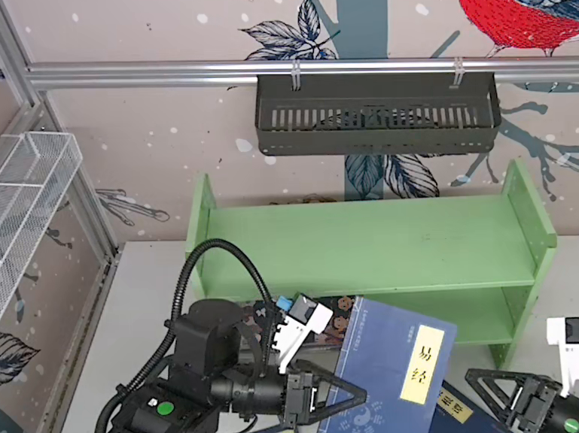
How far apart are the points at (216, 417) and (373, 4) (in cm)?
70.6
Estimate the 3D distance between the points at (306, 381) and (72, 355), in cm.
71.9
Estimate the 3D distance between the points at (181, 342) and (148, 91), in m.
0.631
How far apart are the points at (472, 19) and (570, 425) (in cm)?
68.0
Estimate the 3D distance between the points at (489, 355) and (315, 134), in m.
0.539
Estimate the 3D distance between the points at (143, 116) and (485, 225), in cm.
66.0
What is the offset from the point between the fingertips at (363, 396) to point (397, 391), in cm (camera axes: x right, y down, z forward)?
4.1, -0.7, -0.2
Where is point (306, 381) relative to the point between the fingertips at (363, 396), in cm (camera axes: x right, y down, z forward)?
-6.4, -2.8, -5.9
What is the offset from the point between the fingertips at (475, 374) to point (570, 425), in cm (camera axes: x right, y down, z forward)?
8.0, 4.0, -8.9
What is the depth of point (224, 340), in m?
0.563
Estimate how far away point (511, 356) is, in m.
0.950
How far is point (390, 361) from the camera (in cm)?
64.3
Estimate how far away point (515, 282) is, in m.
0.797
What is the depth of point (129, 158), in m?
1.107
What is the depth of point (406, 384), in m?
0.656
